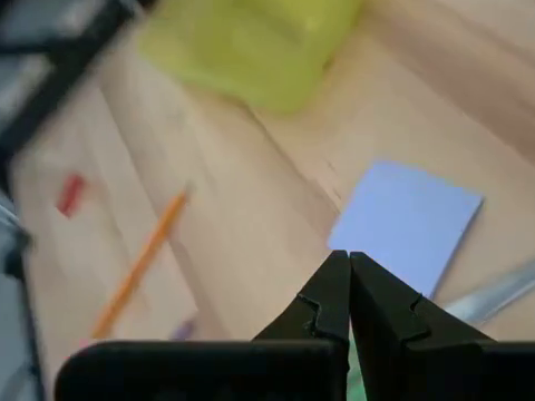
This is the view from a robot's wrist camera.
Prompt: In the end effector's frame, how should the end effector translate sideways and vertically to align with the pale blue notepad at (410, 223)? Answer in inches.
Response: 1.9 inches right, then 1.4 inches down

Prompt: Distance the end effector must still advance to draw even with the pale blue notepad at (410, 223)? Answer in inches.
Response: 4.5 inches

